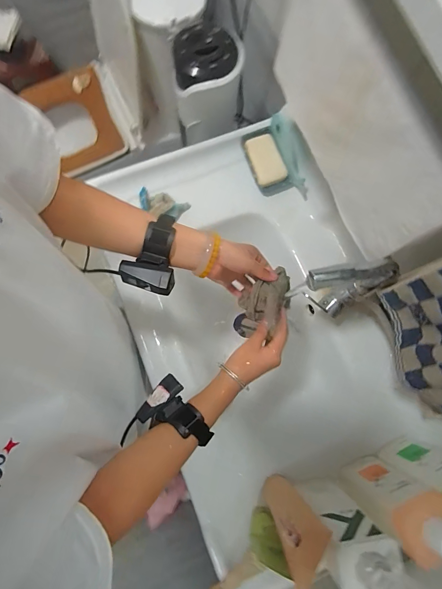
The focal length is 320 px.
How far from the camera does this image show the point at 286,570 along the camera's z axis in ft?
1.273

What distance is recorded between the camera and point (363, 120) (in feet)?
1.271

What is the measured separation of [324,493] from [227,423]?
215mm

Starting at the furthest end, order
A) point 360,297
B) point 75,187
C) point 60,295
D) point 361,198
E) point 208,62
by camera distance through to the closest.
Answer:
point 208,62 > point 360,297 > point 361,198 > point 75,187 > point 60,295

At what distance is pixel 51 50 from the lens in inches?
57.61

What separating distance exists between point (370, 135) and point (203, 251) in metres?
0.243

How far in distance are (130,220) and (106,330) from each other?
6.26 inches

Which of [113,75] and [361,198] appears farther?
[113,75]

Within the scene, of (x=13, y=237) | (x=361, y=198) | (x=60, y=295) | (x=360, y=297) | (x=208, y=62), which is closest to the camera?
(x=13, y=237)

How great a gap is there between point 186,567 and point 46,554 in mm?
641

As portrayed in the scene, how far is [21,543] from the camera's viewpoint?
21.0 cm

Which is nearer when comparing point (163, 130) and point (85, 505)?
point (85, 505)

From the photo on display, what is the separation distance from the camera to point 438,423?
53.6cm

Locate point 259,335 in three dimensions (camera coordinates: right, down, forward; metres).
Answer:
(0.057, 0.061, 0.464)

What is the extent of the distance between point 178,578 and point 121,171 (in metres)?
0.862

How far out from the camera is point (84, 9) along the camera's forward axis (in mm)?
1389

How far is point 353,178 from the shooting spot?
446 millimetres

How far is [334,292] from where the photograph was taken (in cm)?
55.6

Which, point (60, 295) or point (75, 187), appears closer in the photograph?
point (60, 295)

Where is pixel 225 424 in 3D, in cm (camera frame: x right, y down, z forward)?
(0.9, 26.3, 63.5)

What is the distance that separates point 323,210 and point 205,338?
0.360m

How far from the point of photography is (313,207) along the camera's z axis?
0.664 meters

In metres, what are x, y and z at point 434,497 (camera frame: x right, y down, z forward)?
(0.268, 0.256, 0.391)
